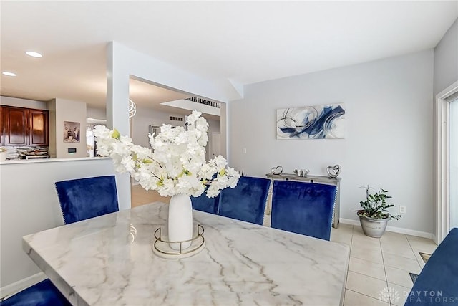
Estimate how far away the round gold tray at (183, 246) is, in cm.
112.4
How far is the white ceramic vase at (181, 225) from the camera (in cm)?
114.5
